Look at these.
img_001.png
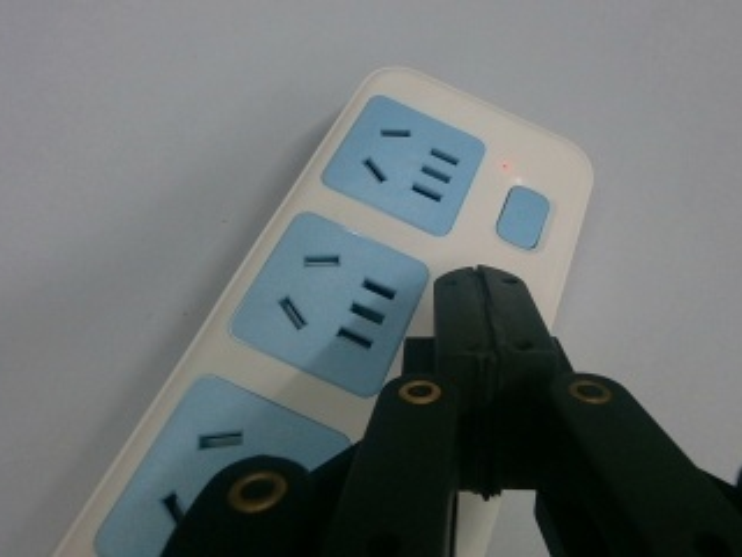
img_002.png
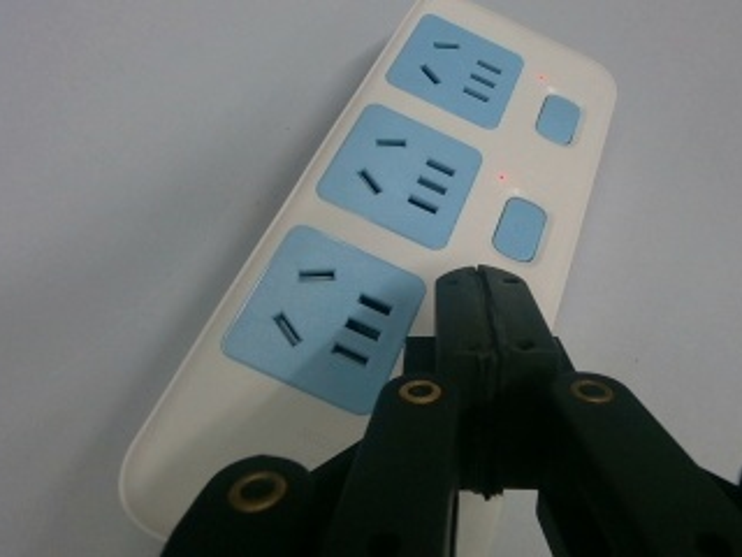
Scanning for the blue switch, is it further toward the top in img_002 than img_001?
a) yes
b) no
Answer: a
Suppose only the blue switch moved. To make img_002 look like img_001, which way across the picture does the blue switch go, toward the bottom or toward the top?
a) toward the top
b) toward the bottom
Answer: b
